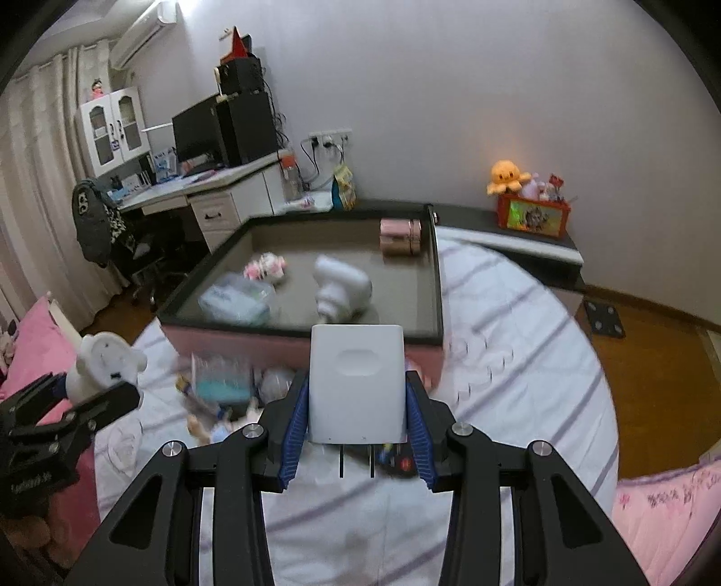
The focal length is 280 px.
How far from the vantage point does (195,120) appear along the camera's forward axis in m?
1.17

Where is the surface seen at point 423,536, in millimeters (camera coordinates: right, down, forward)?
(43, 141, 126)

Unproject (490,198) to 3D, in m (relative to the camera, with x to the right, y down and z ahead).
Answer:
(0.658, -0.538, 1.158)

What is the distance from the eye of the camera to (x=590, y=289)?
3.869 ft

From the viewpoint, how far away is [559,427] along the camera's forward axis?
16.0 cm

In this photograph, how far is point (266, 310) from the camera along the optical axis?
0.28 meters

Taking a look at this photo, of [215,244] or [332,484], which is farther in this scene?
[215,244]

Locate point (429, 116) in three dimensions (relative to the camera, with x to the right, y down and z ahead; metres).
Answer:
(0.341, -0.879, 1.011)

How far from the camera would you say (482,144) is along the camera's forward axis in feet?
3.32

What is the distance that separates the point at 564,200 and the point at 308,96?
133.2 cm

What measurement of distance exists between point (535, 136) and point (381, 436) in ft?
4.57

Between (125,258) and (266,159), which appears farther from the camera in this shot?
(125,258)

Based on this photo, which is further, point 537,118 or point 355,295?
point 537,118

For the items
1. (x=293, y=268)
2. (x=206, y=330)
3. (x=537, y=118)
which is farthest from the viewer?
(x=537, y=118)

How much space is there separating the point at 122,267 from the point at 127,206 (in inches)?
16.83

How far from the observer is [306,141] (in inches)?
50.14

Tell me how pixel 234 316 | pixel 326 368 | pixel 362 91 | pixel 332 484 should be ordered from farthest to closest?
pixel 362 91, pixel 234 316, pixel 332 484, pixel 326 368

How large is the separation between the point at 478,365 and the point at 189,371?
282 mm

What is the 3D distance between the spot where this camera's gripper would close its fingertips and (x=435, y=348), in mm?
79

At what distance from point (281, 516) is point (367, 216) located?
1.160 ft

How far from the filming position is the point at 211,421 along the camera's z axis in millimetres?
204

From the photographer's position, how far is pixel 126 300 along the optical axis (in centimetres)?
173.5

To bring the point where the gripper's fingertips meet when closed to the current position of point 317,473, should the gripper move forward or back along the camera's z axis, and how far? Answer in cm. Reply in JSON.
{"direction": "forward", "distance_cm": 4.0}

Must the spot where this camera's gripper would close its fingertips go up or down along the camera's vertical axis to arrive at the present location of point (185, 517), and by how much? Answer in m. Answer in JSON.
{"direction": "down", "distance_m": 0.017}

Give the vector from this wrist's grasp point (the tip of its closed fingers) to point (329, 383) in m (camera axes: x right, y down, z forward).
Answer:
(-0.011, -0.008, -0.026)

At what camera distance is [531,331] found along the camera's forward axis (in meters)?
0.24

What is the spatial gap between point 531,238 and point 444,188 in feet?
1.63
